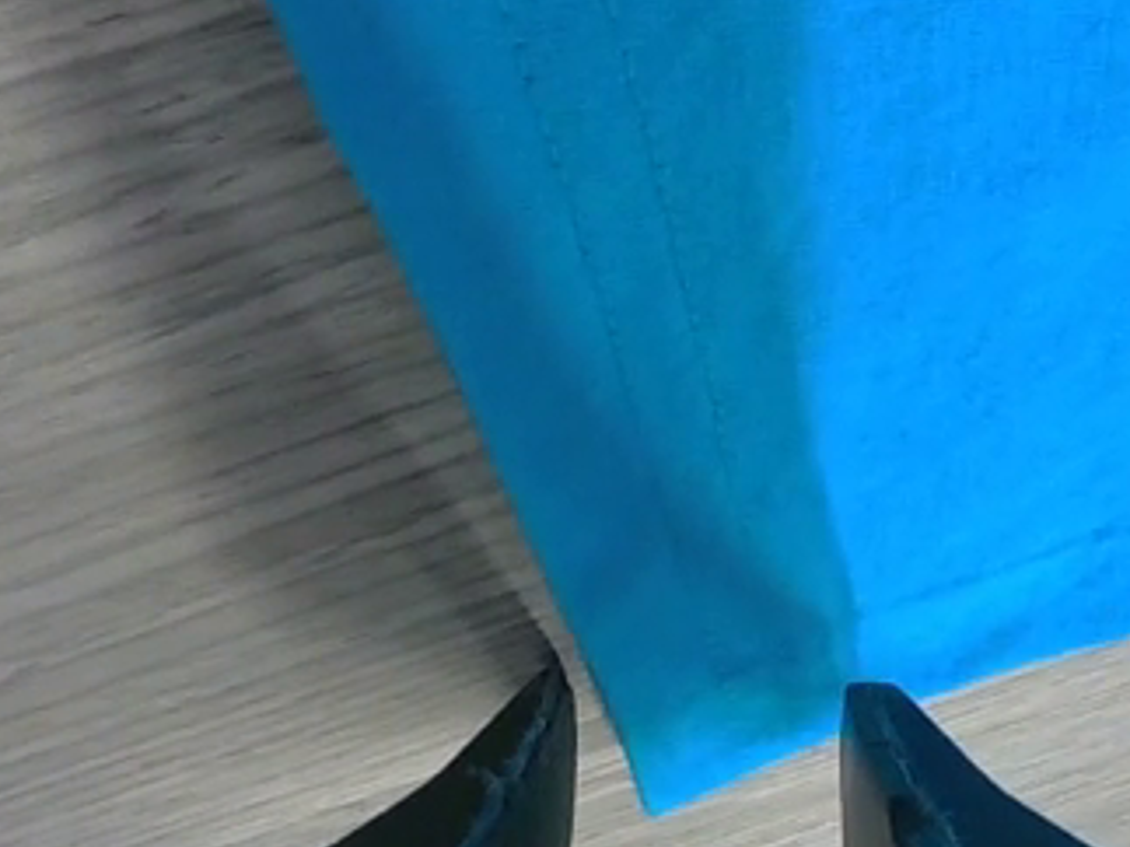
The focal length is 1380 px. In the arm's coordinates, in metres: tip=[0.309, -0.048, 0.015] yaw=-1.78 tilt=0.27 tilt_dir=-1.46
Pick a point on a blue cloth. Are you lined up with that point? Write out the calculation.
Blue cloth: pixel (1009, 173)
Spot straight below the gripper: (707, 678)
Error right in the image: about 0.025 m
Error up in the image: about 0.060 m
Image right, in the arm's axes = (cos(yaw), sin(yaw)) = (cos(-1.78), sin(-1.78)) = (-0.208, -0.978)
Image up, in the arm's axes = (-sin(yaw), cos(yaw)) = (0.978, -0.208)
Move = error right * image right + error up * image up = 0.025 * (-0.208, -0.978) + 0.060 * (0.978, -0.208) = (0.053, -0.037) m
Target = tip + move = (0.309, -0.048) + (0.053, -0.037) = (0.362, -0.085) m
Length of the move = sqrt(0.053^2 + (-0.037)^2) = 0.065 m
Lined up (within 0.02 m)? 0.065 >= 0.02, so no
